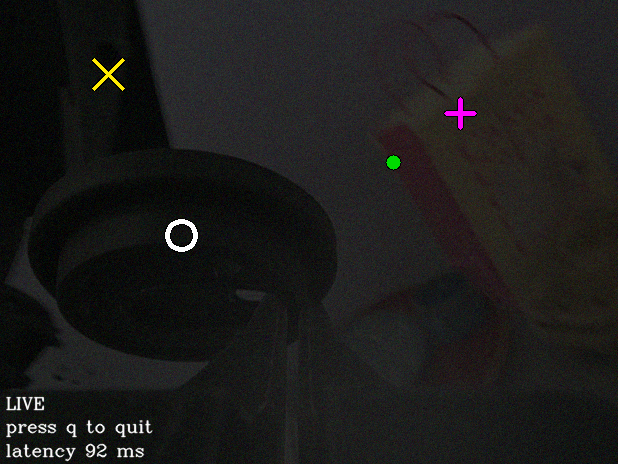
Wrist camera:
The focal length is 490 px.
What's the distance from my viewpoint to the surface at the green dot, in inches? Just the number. 24.7
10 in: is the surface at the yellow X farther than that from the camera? Nope.
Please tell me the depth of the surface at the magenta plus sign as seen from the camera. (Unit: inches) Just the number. 21.5
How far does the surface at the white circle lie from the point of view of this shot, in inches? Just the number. 4.6
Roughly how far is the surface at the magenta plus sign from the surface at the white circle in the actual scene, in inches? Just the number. 19.3
